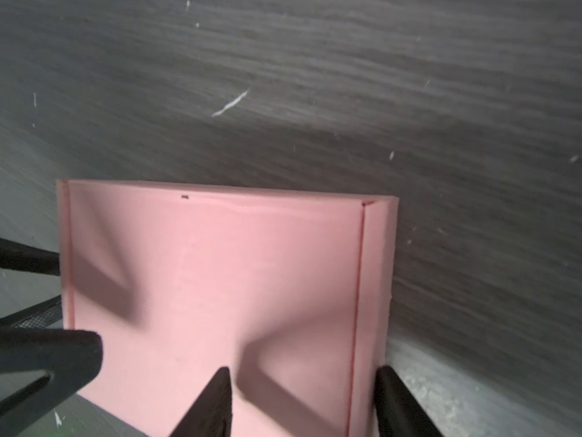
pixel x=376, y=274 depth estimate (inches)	3.1
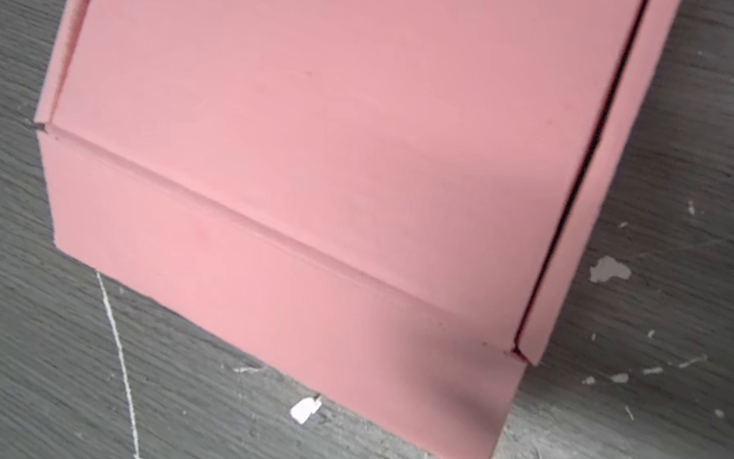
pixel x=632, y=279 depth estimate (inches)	5.8
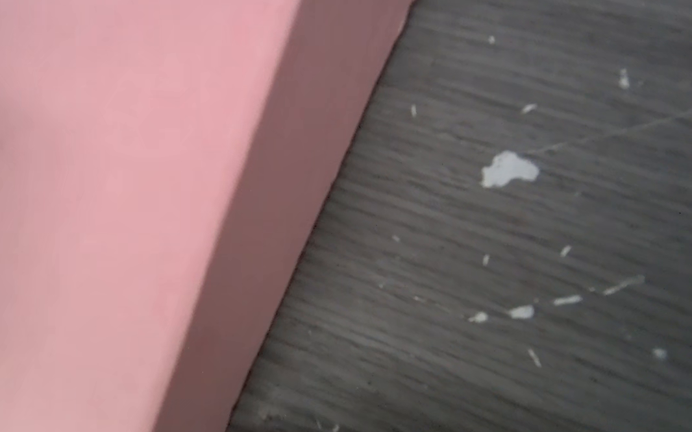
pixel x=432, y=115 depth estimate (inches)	4.0
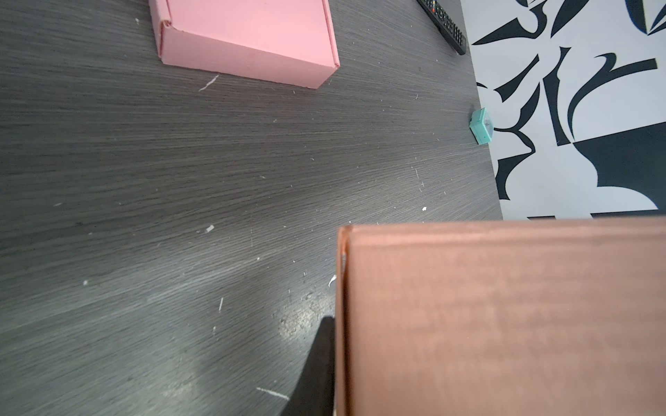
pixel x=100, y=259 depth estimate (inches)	5.8
